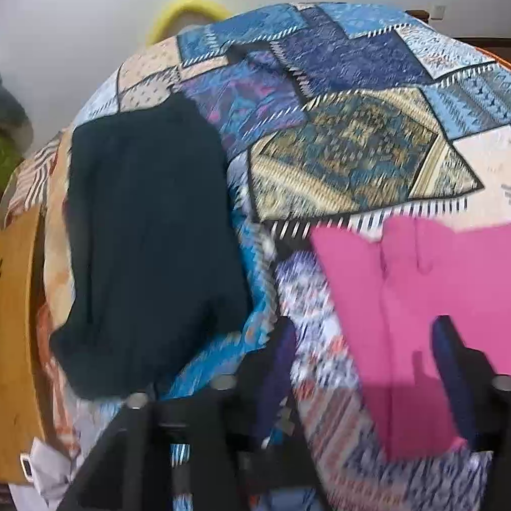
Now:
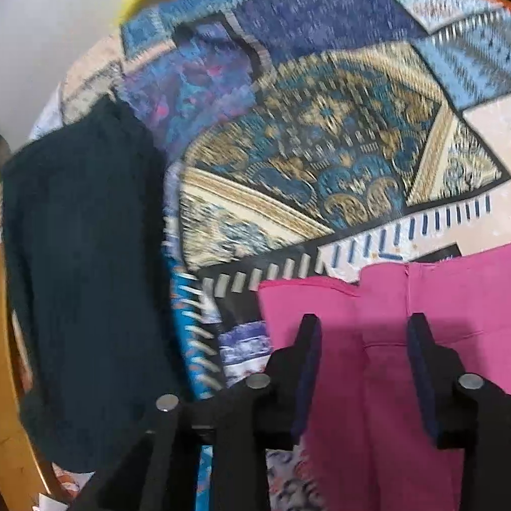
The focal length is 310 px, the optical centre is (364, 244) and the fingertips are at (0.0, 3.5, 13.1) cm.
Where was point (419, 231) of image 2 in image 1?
[415, 214]
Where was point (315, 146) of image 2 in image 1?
[349, 153]
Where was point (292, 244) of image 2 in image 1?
[332, 212]
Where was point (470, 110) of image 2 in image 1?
[458, 140]
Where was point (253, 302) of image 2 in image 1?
[304, 244]
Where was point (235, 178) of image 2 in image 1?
[292, 167]
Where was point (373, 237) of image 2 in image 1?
[385, 213]
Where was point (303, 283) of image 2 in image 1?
[343, 233]
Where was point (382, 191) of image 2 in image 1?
[392, 187]
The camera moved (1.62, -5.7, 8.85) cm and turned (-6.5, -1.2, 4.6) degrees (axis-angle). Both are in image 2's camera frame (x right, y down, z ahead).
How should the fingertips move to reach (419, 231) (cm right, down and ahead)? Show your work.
In image 1: (415, 214)
Lens distortion: small
Without the rotation = (415, 214) rotated by (6.5, 1.2, -4.6) degrees = (419, 173)
Shift in y = 173 - 231 = -58 px
Pixels from centre = 173 - 244 = -71 px
Depth = (focal length × move down - pixels from centre × move ahead) / shift = (310 × (-5.7) - (-71) × 8.85) / (-58) = (-1767 - (-628.35)) / (-58) = -1138.65 / (-58) = 19.6 cm
Right of the camera = (x - centre x) × depth / focal length = (419 - 364) × 19.6 / 310 = 3.5 cm
Down from the camera = (y - centre y) × depth / focal length = (231 - 244) × 19.6 / 310 = -0.8 cm
Offset = (right, down, depth) - fingertips = (3.5, -0.8, 19.6) - (0.0, 3.5, 13.1) = (3.5, -4.3, 6.5) cm
Would the fingertips close on that exact spot? no
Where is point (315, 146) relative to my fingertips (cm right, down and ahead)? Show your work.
In image 1: (349, 153)
Lens distortion: small
Without the rotation = (349, 153) rotated by (6.5, 1.2, -4.6) degrees = (346, 115)
Shift in x = 346 - 315 = 31 px
Pixels from centre = 346 - 364 = -18 px
Depth = (focal length × move right - pixels from centre × move ahead) / shift = (310 × 1.62 - (-18) × 8.85) / 31 = (502.2 - (-159.3)) / 31 = 661.5 / 31 = 21.3 cm
Right of the camera ≈ -3.5 cm
Down from the camera ≈ -7.1 cm
Offset = (right, down, depth) - fingertips = (-3.5, -7.1, 21.3) - (0.0, 3.5, 13.1) = (-3.5, -10.6, 8.2) cm
Would the fingertips close on that exact spot? no
